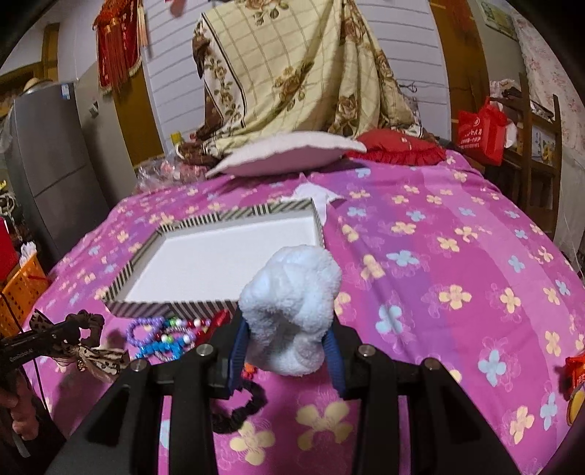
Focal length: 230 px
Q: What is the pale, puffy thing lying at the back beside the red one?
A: It looks like a pillow.
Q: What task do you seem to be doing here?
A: Sorting small items into a tray
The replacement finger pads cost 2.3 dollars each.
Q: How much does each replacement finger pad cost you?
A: Each replacement finger pad costs 2.3 dollars.
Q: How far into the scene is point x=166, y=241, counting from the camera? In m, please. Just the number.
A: 0.44
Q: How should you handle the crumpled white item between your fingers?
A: Grip it gently, then release it slowly
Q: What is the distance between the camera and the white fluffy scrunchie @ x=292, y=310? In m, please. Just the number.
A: 0.09
